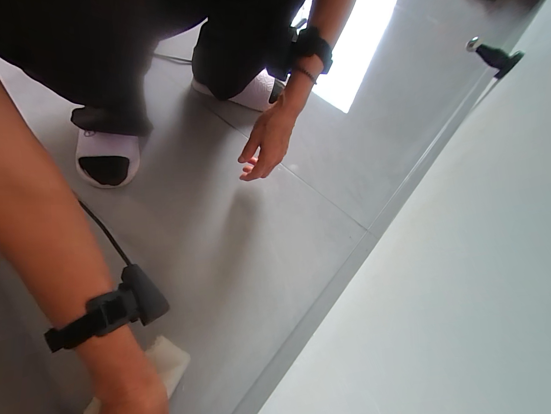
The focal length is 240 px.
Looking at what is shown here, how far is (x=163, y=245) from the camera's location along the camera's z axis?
16.93 inches

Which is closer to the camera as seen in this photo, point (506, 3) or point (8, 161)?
point (8, 161)

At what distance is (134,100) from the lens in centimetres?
43.1

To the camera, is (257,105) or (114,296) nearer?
(114,296)

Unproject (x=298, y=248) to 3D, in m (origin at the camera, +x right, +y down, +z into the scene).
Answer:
(0.039, 0.072, 0.414)

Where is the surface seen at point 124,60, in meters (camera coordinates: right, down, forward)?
(-0.257, -0.249, 0.409)

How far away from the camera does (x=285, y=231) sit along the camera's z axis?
0.424 meters

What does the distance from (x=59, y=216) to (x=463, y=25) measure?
1.363 m

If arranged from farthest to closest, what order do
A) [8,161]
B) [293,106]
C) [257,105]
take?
[257,105] → [293,106] → [8,161]

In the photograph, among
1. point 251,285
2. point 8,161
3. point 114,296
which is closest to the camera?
point 8,161

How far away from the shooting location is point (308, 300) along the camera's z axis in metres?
0.378

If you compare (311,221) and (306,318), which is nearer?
(306,318)

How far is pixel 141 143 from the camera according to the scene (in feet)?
1.542

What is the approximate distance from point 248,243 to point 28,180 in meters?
0.281

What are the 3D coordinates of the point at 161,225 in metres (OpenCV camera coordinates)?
(-0.211, 0.034, 0.443)

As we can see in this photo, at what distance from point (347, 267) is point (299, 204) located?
0.138 metres

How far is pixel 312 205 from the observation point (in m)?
0.451

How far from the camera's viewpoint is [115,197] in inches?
17.15

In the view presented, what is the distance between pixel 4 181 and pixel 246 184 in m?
0.308

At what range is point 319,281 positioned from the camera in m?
0.393

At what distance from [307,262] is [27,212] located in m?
0.344

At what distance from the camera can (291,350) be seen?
340mm

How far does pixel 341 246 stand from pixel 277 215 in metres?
0.125
